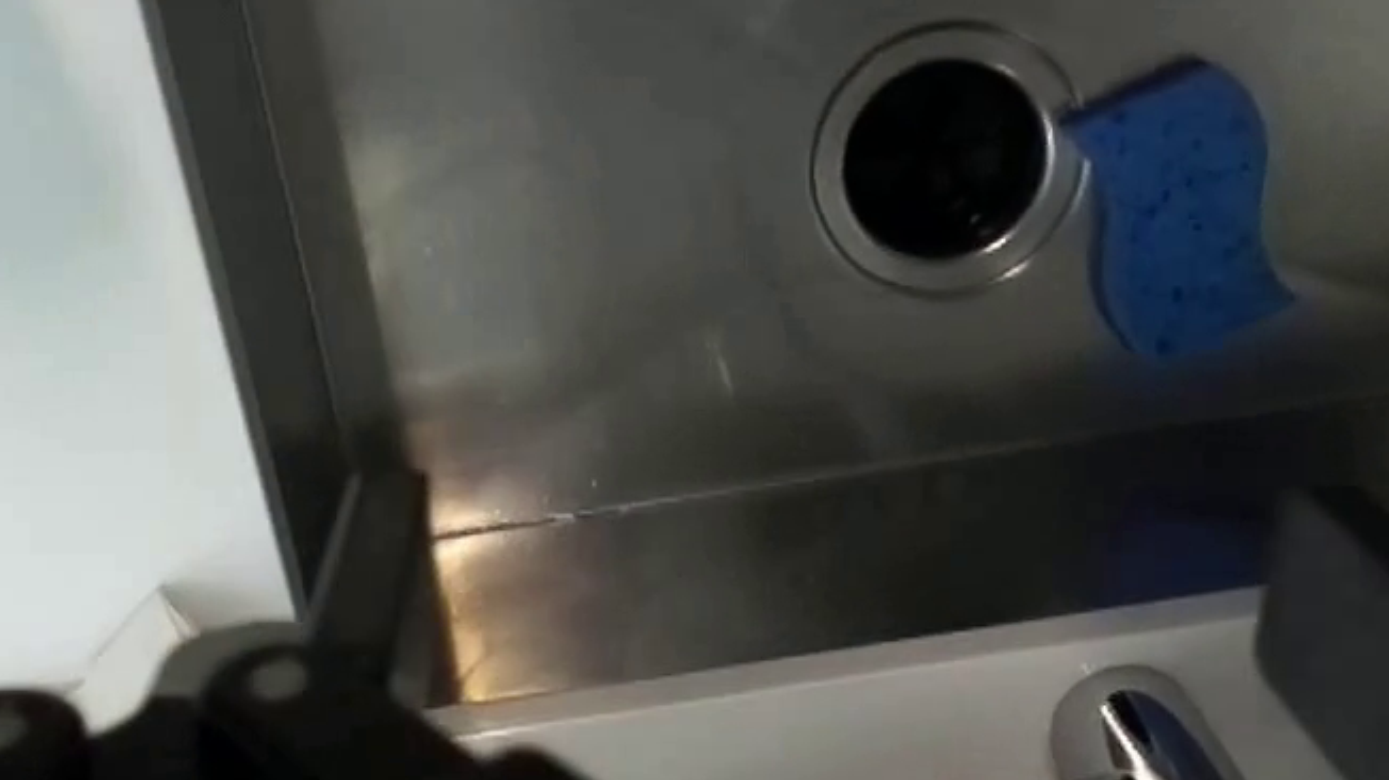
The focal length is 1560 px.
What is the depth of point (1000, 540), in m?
0.67
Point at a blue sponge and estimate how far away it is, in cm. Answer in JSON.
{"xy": [1170, 139], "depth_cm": 64.3}
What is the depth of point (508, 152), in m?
0.66
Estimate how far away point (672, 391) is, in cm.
70.1
